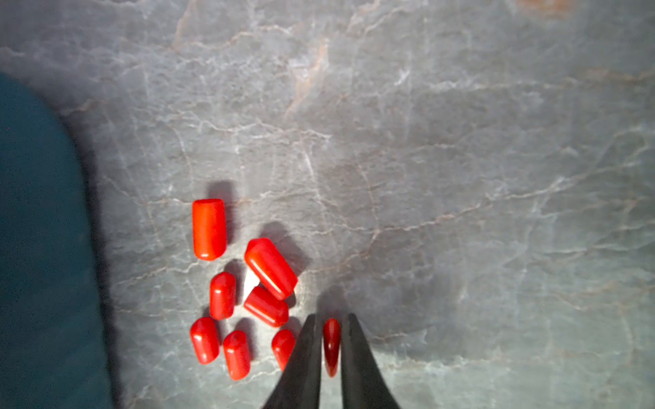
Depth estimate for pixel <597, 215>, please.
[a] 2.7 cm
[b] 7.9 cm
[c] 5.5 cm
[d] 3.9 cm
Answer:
[b]
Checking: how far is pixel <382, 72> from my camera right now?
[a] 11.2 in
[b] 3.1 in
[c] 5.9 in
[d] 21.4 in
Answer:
[b]
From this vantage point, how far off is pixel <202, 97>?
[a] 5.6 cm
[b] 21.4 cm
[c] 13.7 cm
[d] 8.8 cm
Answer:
[d]
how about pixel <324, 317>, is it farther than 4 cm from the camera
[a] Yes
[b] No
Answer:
[a]
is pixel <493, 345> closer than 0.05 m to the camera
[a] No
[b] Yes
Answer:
[a]
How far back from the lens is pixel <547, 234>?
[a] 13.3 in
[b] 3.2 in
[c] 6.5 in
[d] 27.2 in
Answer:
[b]
